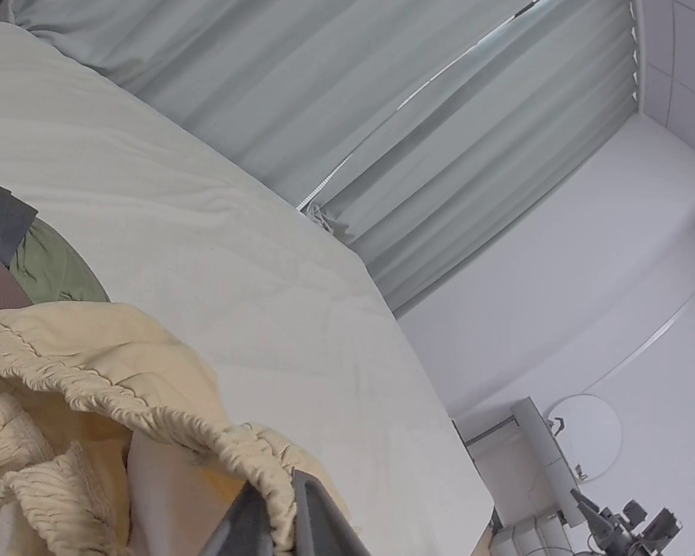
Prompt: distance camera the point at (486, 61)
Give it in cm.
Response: Looks like 127 cm.

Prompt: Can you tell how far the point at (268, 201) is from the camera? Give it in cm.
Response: 115 cm.

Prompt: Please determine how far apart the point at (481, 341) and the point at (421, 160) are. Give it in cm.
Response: Roughly 144 cm in a straight line.

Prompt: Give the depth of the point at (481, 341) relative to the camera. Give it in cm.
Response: The point at (481, 341) sits about 228 cm away.

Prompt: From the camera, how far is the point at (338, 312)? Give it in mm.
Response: 914 mm or so.

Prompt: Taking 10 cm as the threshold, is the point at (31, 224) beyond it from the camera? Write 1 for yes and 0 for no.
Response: 1

